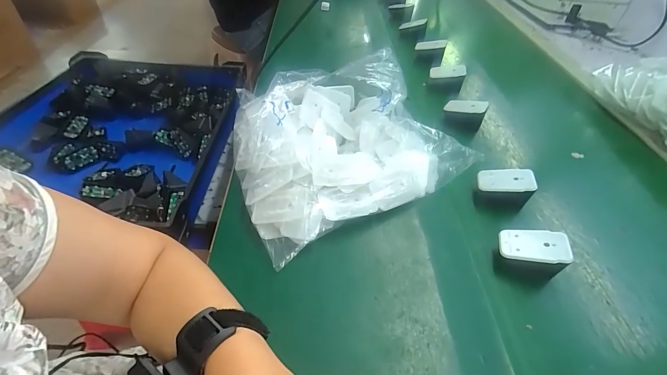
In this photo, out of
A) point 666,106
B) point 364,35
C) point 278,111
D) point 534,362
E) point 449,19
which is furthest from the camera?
point 449,19

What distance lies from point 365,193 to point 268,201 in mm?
115

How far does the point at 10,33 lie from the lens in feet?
4.837

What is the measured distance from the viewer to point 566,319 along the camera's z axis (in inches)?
13.61

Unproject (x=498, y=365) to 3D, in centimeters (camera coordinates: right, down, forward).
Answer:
(15.2, 16.4, 31.0)

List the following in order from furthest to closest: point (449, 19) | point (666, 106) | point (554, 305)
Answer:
point (449, 19)
point (666, 106)
point (554, 305)

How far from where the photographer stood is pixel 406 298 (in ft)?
1.140

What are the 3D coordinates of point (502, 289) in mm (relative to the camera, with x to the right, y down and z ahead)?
(185, 111, 370)

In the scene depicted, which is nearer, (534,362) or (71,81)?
(534,362)

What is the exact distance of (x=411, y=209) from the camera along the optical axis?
432 millimetres

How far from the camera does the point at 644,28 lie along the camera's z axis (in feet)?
2.591

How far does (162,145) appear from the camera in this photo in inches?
29.37

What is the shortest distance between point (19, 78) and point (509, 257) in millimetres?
2038

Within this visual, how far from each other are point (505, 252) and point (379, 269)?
0.140m

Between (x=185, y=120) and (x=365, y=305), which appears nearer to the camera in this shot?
(x=365, y=305)

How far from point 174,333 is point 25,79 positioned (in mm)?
1885

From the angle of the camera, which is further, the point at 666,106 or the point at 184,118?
the point at 184,118

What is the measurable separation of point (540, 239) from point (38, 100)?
39.40 inches

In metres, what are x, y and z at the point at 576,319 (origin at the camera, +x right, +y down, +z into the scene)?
(0.249, 0.135, 0.346)

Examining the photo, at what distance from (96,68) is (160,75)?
0.144 meters

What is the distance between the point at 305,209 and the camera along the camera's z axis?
38.1 cm

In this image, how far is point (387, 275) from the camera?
1.200ft

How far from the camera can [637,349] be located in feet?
1.064
